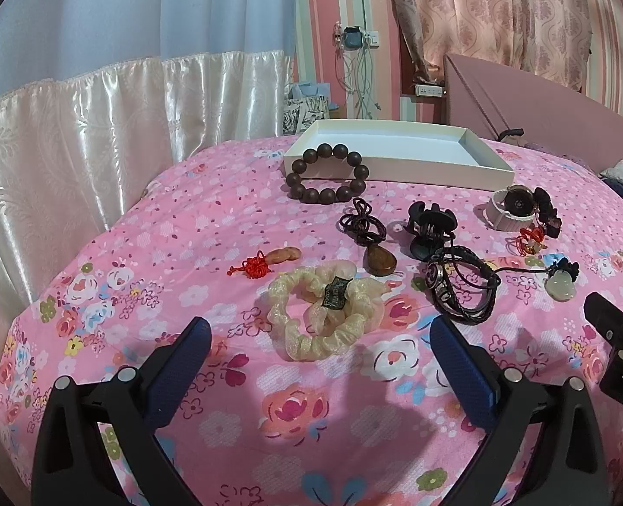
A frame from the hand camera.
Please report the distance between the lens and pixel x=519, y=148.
around 44 cm
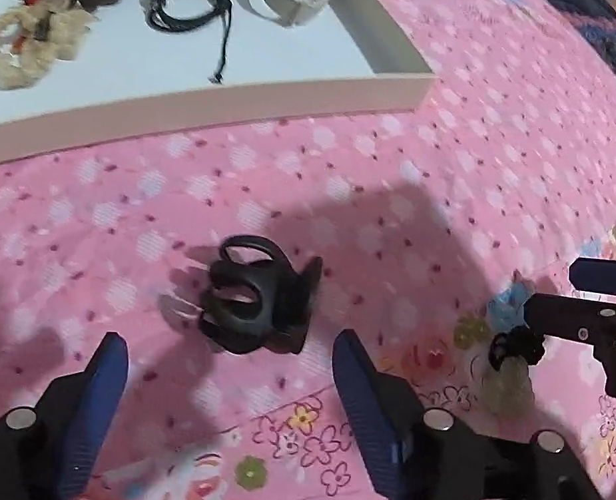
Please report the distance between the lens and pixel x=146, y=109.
around 20 cm
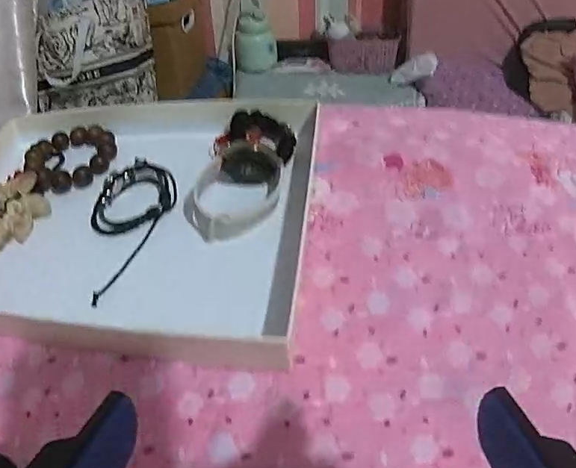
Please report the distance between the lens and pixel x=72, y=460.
around 7 cm
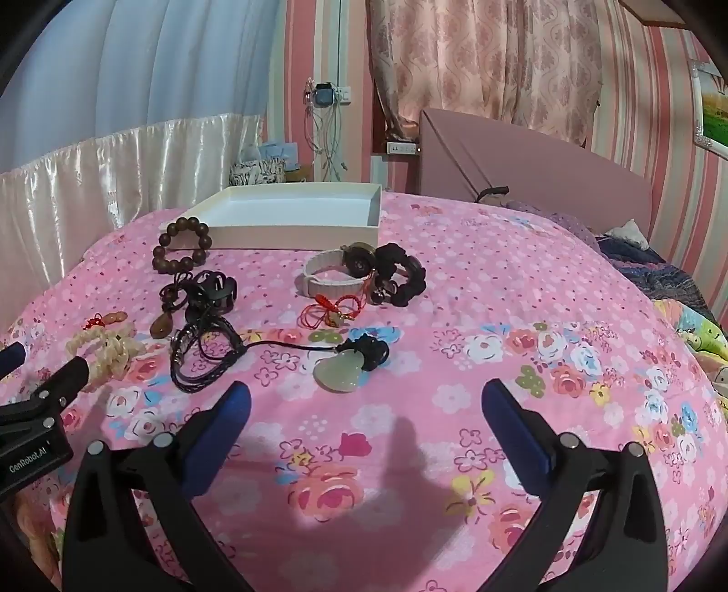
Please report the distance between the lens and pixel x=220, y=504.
around 10 cm
